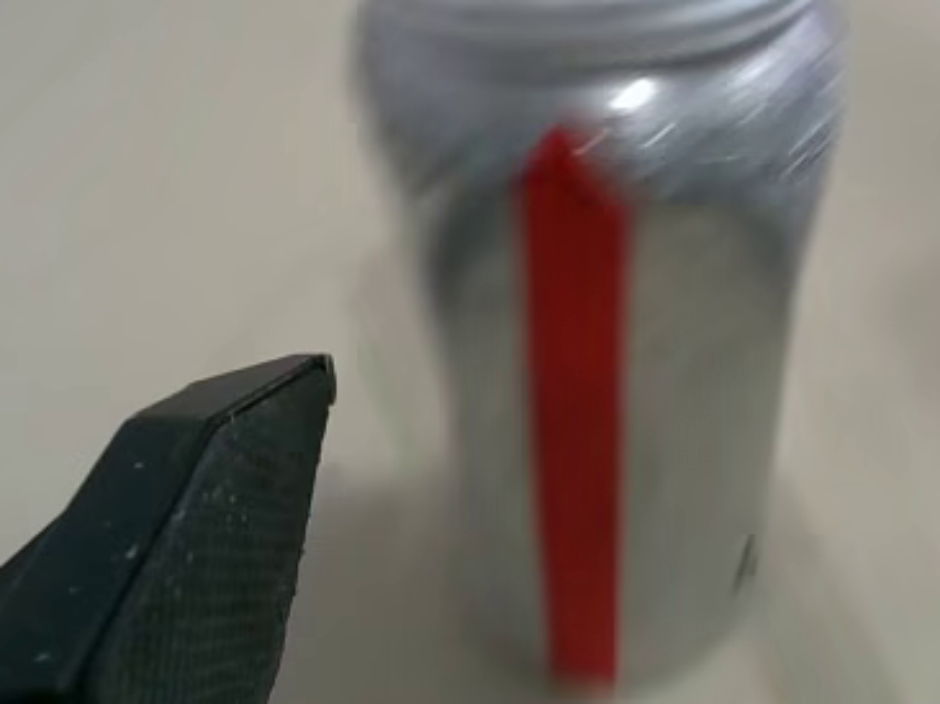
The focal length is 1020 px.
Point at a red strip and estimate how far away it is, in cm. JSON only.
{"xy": [574, 407], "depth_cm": 11.6}
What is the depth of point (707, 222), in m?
0.102
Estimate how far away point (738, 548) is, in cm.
15.2
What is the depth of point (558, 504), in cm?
12.8
